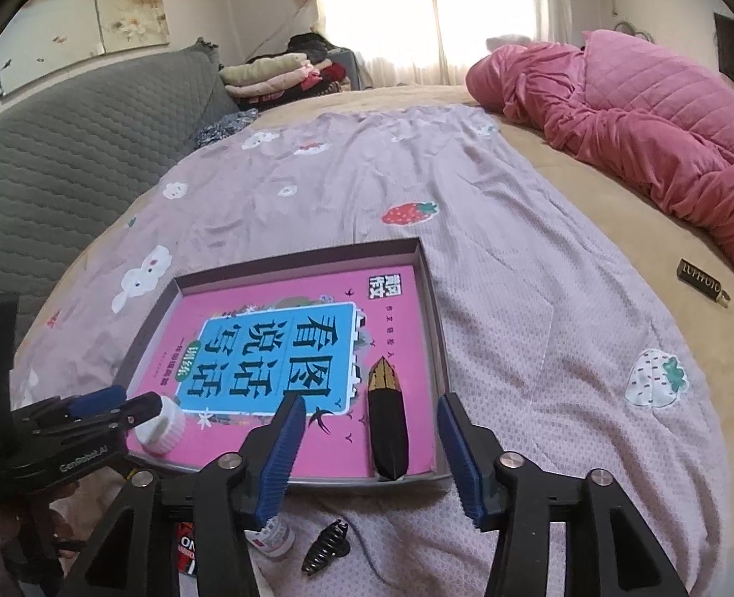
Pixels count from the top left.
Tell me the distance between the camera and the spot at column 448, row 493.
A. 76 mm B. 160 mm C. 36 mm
B.
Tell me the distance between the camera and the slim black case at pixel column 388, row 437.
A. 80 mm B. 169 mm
B.
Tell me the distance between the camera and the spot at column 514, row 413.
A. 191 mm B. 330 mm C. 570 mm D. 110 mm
A.
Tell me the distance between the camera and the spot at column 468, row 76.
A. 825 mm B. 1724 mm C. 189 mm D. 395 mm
A.
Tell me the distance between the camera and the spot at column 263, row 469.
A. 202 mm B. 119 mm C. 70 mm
C.
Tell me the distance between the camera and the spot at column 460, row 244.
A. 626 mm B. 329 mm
B.
